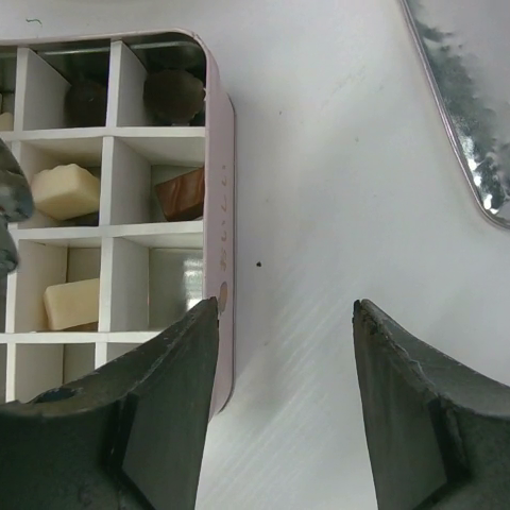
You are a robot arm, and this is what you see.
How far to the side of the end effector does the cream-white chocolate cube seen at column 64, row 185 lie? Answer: From here, 10.1 centimeters to the left.
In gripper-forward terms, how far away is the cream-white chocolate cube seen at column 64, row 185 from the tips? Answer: The cream-white chocolate cube seen at column 64, row 185: 7.5 centimeters.
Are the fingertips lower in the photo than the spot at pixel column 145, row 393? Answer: No.
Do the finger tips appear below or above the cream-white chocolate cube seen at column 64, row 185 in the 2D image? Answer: In the 2D image, the finger tips are below the cream-white chocolate cube seen at column 64, row 185.
